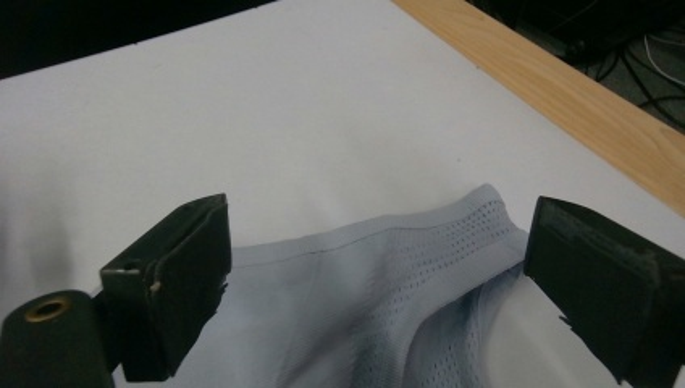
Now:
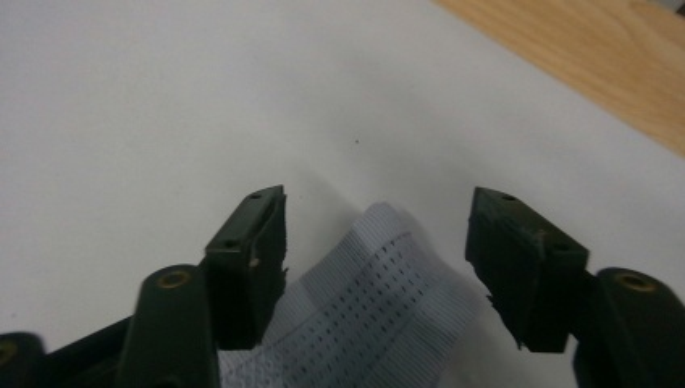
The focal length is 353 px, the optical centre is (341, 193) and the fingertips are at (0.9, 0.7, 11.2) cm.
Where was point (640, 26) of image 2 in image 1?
[666, 144]
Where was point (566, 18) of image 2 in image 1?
[611, 129]
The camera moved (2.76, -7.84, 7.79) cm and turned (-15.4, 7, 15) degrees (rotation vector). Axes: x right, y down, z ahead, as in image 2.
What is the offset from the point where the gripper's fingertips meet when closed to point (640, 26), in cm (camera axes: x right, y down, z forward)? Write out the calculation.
In image 1: (666, 144)
Lens distortion: small
Without the rotation = (666, 144) rotated by (15.4, -7, -15) degrees = (588, -28)
Shift in y = -28 − 26 = -54 px
Pixels from centre = -28 − 193 = -221 px
Depth = (focal length × move down − pixels from centre × move ahead) / shift = (353 × (-7.84) − (-221) × 7.79) / (-54) = (-2767.52 − (-1721.59)) / (-54) = -1045.93 / (-54) = 19.4 cm
Right of the camera ≈ 16.6 cm
Down from the camera ≈ -9.3 cm
Offset = (right, down, depth) − fingertips = (16.6, -9.3, 19.4) − (0.9, 0.7, 11.2) = (15.7, -10.0, 8.2) cm
Would the fingertips close on that exact spot? no
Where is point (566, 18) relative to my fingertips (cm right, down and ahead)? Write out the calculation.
In image 1: (611, 129)
Lens distortion: small
Without the rotation = (611, 129) rotated by (15.4, -7, -15) degrees = (536, -33)
Shift in y = -33 − 18 = -51 px
Pixels from centre = -33 − 193 = -226 px
Depth = (focal length × move down − pixels from centre × move ahead) / shift = (353 × (-7.84) − (-226) × 7.79) / (-51) = (-2767.52 − (-1760.54)) / (-51) = -1006.98 / (-51) = 19.7 cm
Right of the camera ≈ 12.7 cm
Down from the camera ≈ -9.8 cm
Offset = (right, down, depth) − fingertips = (12.7, -9.8, 19.7) − (0.9, 0.7, 11.2) = (11.8, -10.5, 8.5) cm
Would the fingertips close on that exact spot? no
